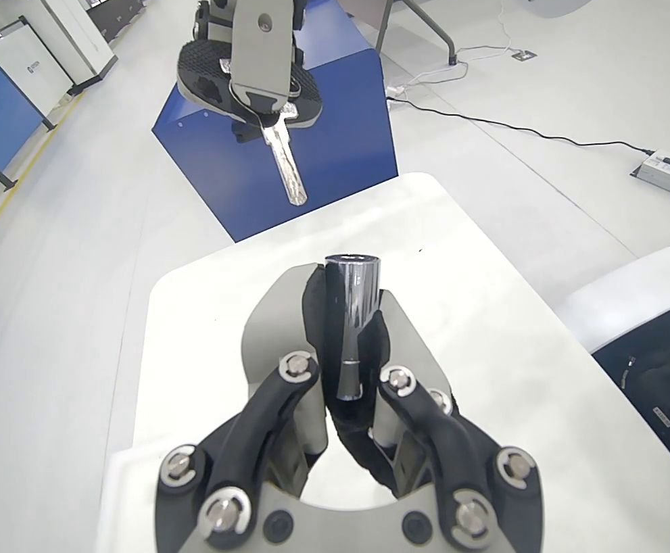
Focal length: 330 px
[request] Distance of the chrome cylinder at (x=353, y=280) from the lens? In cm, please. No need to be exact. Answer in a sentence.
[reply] The chrome cylinder at (x=353, y=280) lies at roughly 11 centimetres from the camera.
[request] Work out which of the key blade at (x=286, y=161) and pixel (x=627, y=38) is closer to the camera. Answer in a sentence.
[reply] Between the key blade at (x=286, y=161) and pixel (x=627, y=38), the one that comes first in depth is the key blade at (x=286, y=161).
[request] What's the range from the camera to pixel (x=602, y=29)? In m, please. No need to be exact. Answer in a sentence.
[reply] Seen from the camera, pixel (x=602, y=29) lies at a depth of 2.11 metres.
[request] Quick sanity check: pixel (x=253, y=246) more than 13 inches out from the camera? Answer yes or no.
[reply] Yes
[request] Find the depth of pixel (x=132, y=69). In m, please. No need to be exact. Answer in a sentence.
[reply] Pixel (x=132, y=69) sits 4.82 metres from the camera.
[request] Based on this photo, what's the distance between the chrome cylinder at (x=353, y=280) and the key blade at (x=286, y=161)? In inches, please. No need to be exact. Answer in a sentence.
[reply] distance from the chrome cylinder at (x=353, y=280) to the key blade at (x=286, y=161) is roughly 2 inches
